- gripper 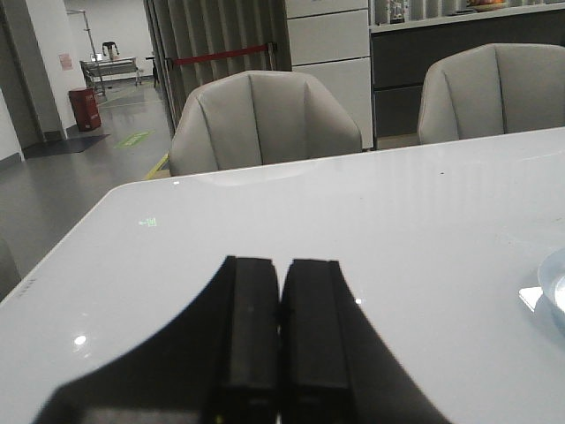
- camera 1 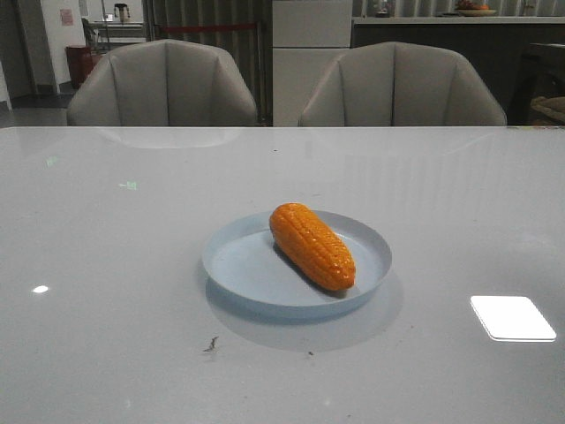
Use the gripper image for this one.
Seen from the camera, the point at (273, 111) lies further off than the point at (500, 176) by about 44.8 centimetres.
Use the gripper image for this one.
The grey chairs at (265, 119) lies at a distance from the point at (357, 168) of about 40.5 centimetres.
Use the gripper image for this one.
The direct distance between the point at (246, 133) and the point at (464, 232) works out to 72.4 centimetres.
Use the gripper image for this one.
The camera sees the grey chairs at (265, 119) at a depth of 116.6 centimetres.
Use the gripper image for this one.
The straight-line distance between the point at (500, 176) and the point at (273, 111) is 61.9 centimetres.
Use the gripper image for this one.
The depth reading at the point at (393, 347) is 37.0 centimetres.
